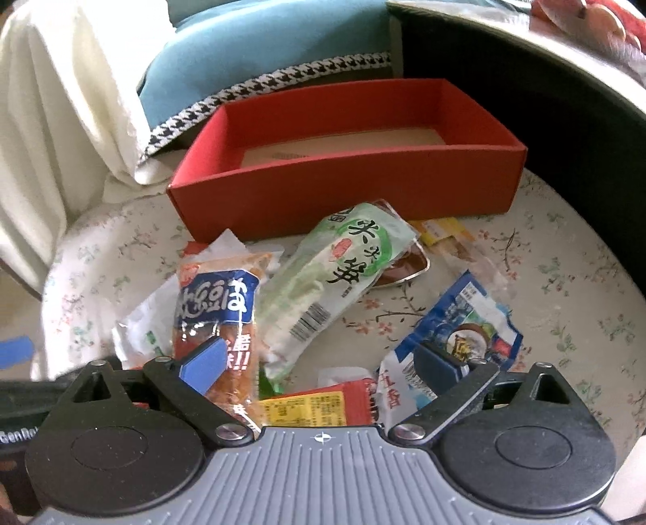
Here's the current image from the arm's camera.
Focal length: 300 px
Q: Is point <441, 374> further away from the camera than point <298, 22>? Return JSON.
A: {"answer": false}
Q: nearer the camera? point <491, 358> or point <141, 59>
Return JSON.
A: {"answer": "point <491, 358>"}
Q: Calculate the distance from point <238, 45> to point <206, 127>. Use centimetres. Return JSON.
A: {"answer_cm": 12.3}
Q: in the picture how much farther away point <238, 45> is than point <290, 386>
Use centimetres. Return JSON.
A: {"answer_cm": 9.2}
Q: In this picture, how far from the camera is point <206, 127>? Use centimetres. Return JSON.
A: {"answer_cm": 27.5}
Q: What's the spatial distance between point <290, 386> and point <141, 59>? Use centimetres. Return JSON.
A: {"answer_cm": 43.8}
